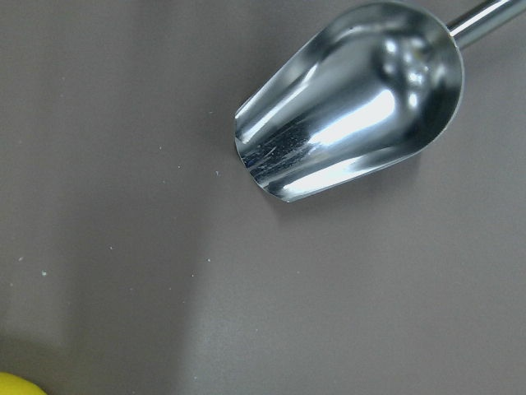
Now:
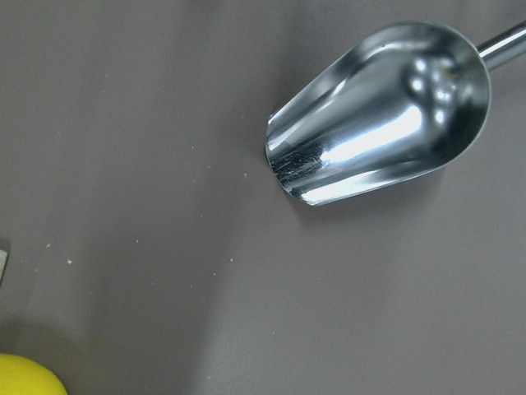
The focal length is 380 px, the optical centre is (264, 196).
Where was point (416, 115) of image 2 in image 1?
[389, 99]
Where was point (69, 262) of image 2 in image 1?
[44, 273]
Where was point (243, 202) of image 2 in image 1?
[218, 201]
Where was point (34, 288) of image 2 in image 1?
[10, 302]
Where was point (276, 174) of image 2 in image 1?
[249, 170]
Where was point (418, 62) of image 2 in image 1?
[388, 44]
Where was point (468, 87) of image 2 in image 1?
[441, 67]
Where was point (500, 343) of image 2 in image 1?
[485, 324]
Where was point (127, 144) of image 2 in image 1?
[92, 148]
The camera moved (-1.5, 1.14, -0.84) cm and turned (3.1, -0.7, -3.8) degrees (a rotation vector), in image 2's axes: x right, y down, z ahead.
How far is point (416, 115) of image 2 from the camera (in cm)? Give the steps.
In image 1: (389, 99)
Lens distortion: small
With the camera's turn undone = (389, 99) rotated by (-3.1, 0.7, 3.8) degrees = (398, 129)
Disparity in x = 398 − 416 = -18 px
Pixels from centre = 398 − 264 = 134 px
Depth = (focal length × move right − pixels from centre × move ahead) / disparity = (380 × (-1.5) − 134 × (-0.84)) / (-18) = (-570 − (-112.56)) / (-18) = -457.44 / (-18) = 25.4 cm
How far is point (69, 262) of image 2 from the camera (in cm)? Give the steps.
In image 1: (44, 273)
Lens distortion: small
With the camera's turn undone = (44, 273) rotated by (-3.1, 0.7, 3.8) degrees = (42, 279)
Disparity in x = 42 − 69 = -27 px
Pixels from centre = 42 − 264 = -222 px
Depth = (focal length × move right − pixels from centre × move ahead) / disparity = (380 × (-1.5) − (-222) × (-0.84)) / (-27) = (-570 − 186.48) / (-27) = -756.48 / (-27) = 28.0 cm
